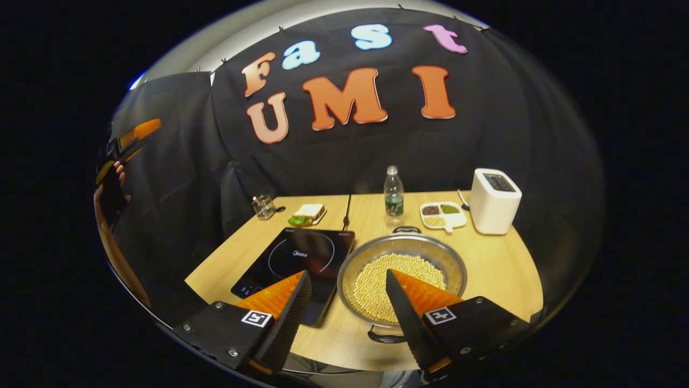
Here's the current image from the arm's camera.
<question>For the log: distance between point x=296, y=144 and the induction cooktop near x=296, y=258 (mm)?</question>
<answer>Approximately 647 mm.</answer>
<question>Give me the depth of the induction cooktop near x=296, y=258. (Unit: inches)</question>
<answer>Approximately 17.1 in.</answer>
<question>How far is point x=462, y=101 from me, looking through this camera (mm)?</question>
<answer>Approximately 494 mm.</answer>
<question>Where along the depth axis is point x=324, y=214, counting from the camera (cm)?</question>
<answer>Approximately 71.3 cm.</answer>
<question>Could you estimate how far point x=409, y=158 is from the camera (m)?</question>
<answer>Approximately 0.723 m.</answer>
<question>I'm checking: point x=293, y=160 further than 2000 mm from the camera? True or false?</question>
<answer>False.</answer>
